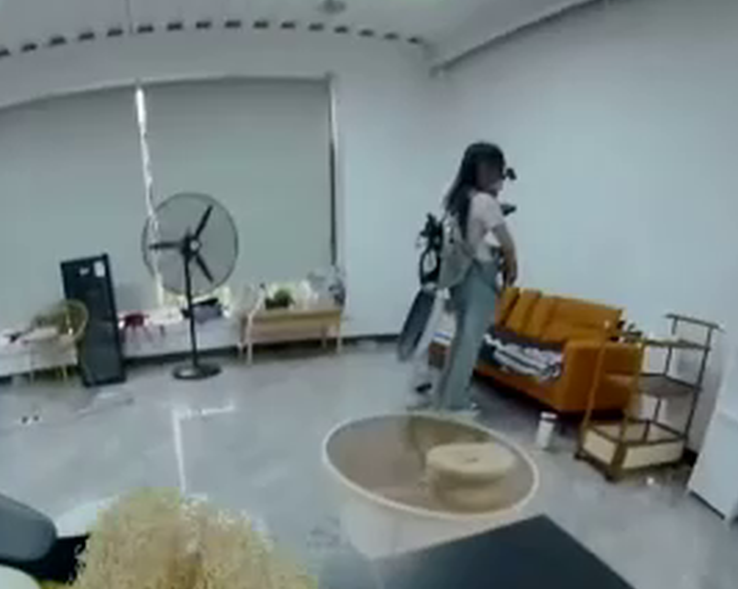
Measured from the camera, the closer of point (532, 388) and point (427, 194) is point (532, 388).
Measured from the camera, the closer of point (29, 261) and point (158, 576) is point (158, 576).
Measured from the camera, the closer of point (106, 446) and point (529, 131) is point (106, 446).
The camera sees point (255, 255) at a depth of 368 centimetres.
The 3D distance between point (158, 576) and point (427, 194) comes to 434 centimetres.
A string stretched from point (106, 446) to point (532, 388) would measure 249 centimetres.
